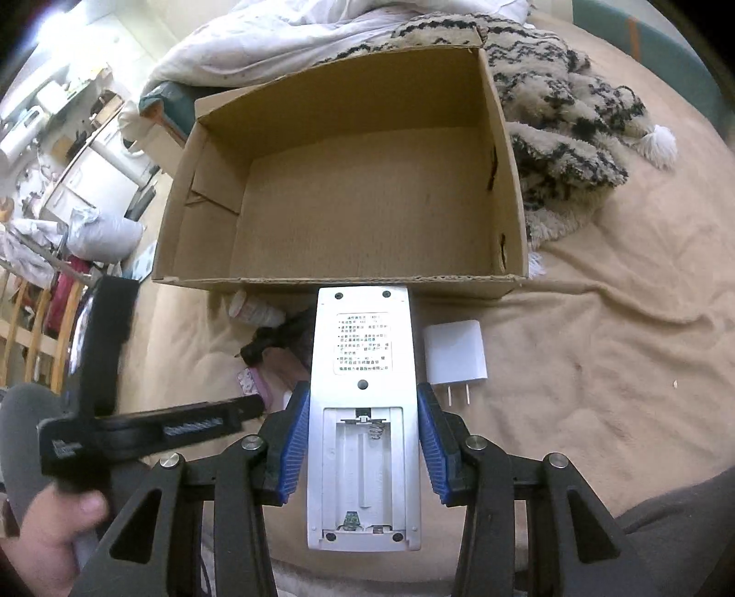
Operator: Give the range difference of the white charger plug at <454, 351> relative to the white remote at <362, 404>. Measure in cm. No need to be exact. Leave out the unit.
Robot: 7
Operator: Give the range difference of the surface at <146, 396> relative to the surface at <261, 331>. Measure in cm. No need to be exact. Leave out the unit.
Robot: 4
Operator: Give the range difference of the surface at <181, 310> relative to the surface at <568, 432>. Measure in cm. No need to be exact. Leave out the unit.
Robot: 15
Operator: the camera and the patterned fuzzy throw at <565, 120> less than 9 cm apart? Reply YES or NO.
Robot: NO
Operator: what depth is the surface at <454, 116> at
Measure in cm. No need to be exact. Leave out the unit.
Robot: 21
Operator: depth from camera for the surface at <453, 247>
Measure in cm. No need to be exact. Leave out the unit.
Robot: 22
Operator: Please compute the straight-line distance between the white remote at <362, 404> and the patterned fuzzy throw at <565, 120>. Measure in cm. No need to be exact. Leave out the unit.
Robot: 30
Operator: distance camera the surface at <502, 309>
Measure in cm. No need to be exact. Leave out the unit.
Robot: 20
